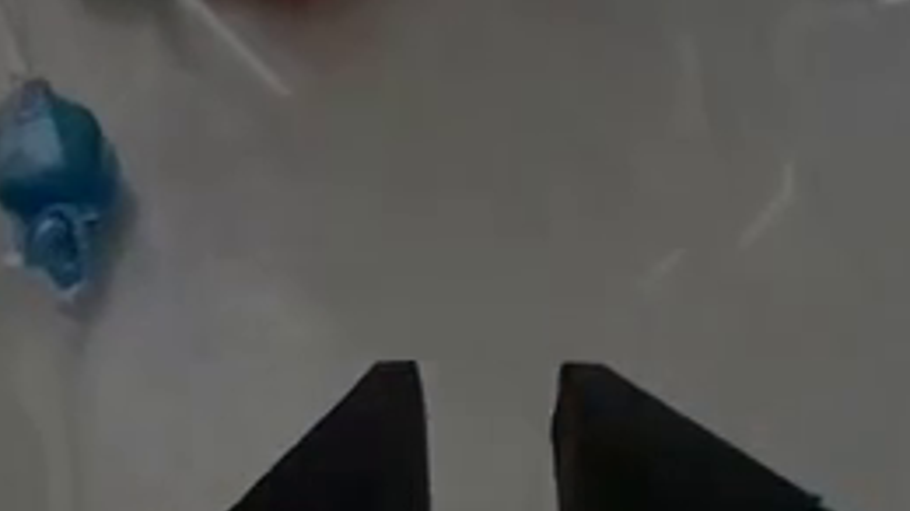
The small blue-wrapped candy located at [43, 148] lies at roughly 17.2 cm from the camera.
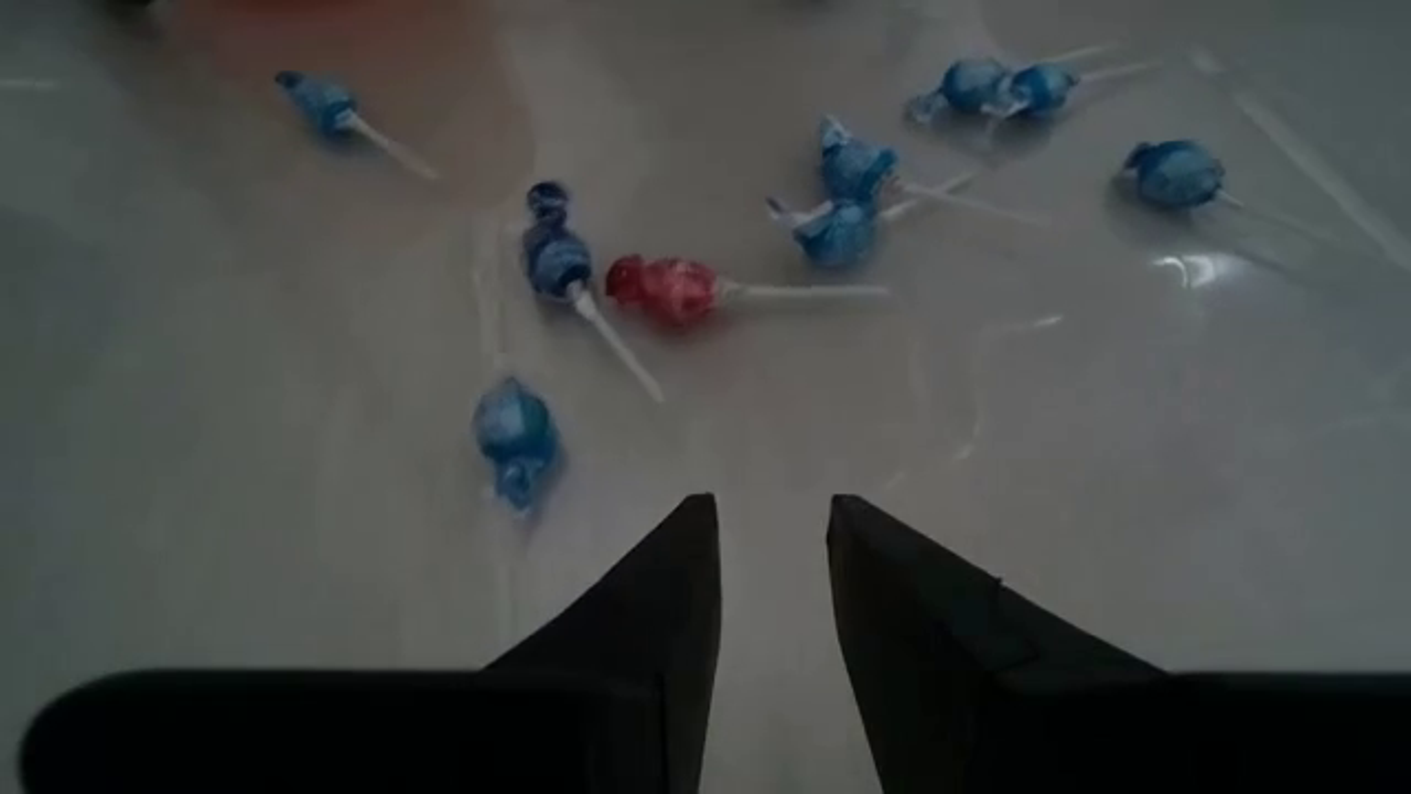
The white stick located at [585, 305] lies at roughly 20.5 cm from the camera.
